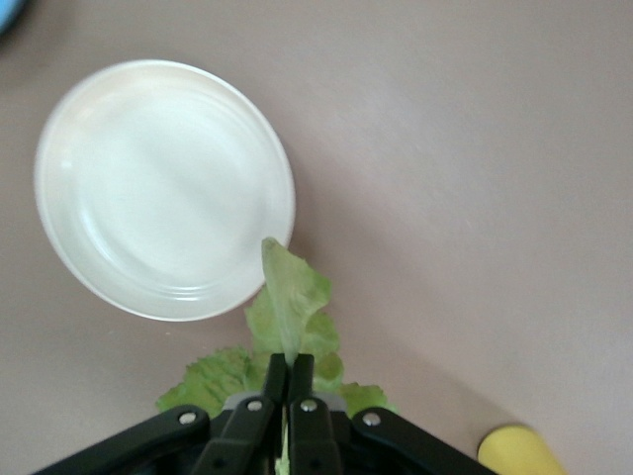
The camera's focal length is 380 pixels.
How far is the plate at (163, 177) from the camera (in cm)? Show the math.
Real size ≈ 19.8 cm
Edges: (98, 295), (227, 83)
Size in the image = √((227 − 98)² + (295 − 83)²) = 248 px
Depth = focal length × real size ÷ size in the image = 380 × 19.8 ÷ 248 = 30.3 cm
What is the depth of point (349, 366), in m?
0.34
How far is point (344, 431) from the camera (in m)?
0.11
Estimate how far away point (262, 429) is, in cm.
10.4
